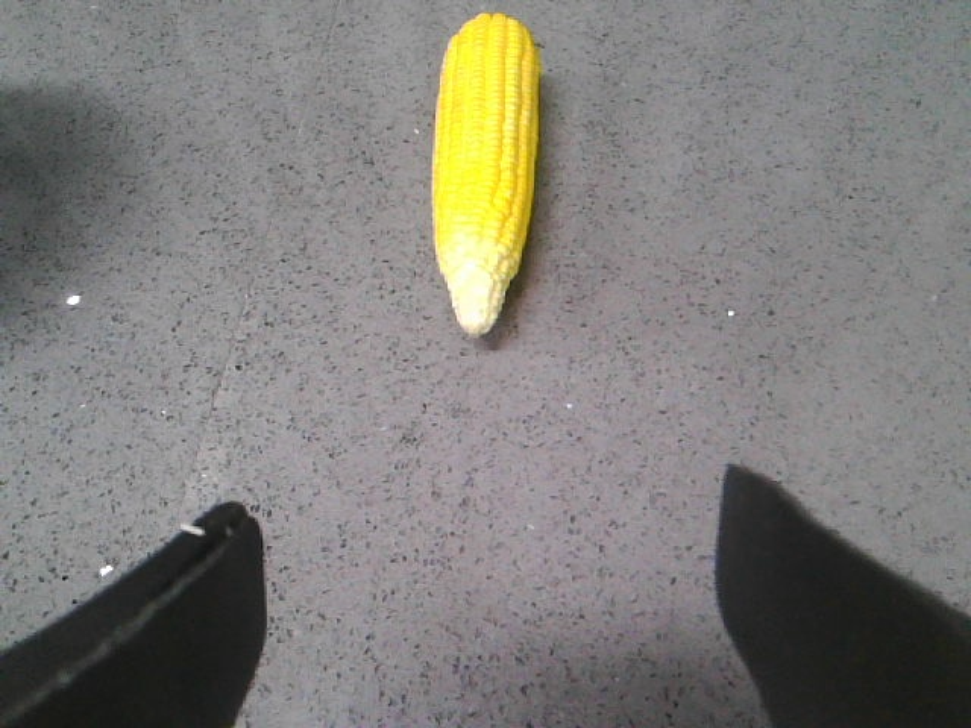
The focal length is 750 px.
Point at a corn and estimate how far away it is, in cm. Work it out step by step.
Pixel: (487, 117)
Edges: (433, 171), (533, 178)
Size in the image = √((533 - 433)² + (178 - 171)²) = 100 px
Physical size ≈ 4.5 cm
Depth = focal length · physical size / size in the image = 750 · 4.5 / 100 = 33.8 cm
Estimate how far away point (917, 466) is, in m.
0.291
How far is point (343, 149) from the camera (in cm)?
39.8
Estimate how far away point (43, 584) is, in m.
0.273
